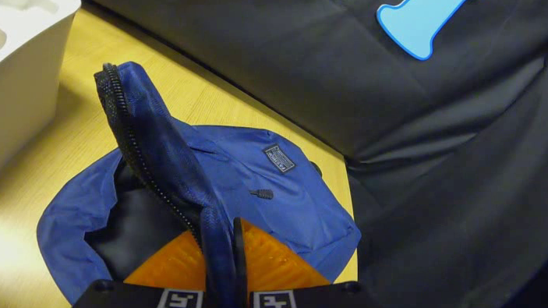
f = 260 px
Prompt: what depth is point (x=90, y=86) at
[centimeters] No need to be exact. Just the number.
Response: 32

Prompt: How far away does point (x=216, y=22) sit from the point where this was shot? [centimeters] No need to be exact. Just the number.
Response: 42

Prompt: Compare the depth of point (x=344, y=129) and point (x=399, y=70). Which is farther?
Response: point (x=344, y=129)

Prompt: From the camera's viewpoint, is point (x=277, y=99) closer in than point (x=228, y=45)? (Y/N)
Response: N

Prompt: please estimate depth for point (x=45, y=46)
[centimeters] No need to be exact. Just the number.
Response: 14

